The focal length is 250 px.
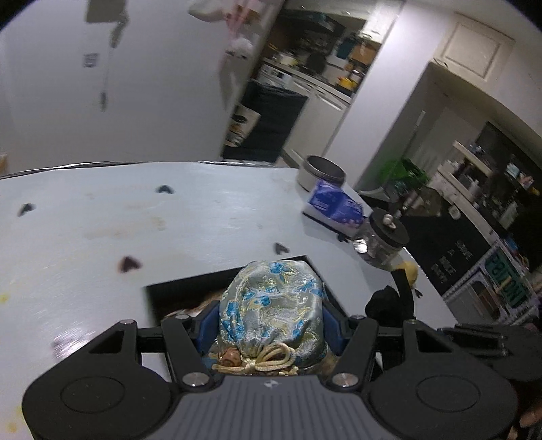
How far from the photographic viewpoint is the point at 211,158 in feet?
3.917

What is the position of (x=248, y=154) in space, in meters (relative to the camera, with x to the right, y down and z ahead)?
(-0.117, -0.509, 1.325)

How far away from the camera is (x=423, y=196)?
1.432 meters

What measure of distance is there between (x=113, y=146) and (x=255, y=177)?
768 millimetres

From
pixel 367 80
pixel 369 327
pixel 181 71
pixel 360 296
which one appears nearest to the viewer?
pixel 369 327

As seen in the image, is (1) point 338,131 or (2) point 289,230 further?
(1) point 338,131

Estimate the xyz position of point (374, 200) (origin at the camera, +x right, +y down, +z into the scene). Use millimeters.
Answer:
(790, -349, 1765)

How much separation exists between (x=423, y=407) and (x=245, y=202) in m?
0.454

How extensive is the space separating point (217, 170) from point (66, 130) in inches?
31.50

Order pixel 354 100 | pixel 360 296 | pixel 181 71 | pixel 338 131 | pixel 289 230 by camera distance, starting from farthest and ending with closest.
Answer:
pixel 338 131 > pixel 354 100 > pixel 181 71 > pixel 289 230 > pixel 360 296

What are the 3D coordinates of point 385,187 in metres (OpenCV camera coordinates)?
(0.858, -0.446, 1.702)

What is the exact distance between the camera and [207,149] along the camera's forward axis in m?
1.141

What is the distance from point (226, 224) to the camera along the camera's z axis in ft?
1.347

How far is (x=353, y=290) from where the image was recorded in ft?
1.352

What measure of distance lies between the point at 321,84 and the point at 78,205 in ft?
7.352

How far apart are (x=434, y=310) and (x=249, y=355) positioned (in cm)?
52.0

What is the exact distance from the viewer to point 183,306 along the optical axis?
25.8 cm

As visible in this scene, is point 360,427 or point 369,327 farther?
point 369,327

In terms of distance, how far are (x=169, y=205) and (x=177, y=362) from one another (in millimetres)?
366

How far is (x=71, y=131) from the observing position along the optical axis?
0.710 m

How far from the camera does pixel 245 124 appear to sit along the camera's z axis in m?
1.166

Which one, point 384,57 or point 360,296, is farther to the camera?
point 384,57

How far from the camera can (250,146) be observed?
128.5 centimetres
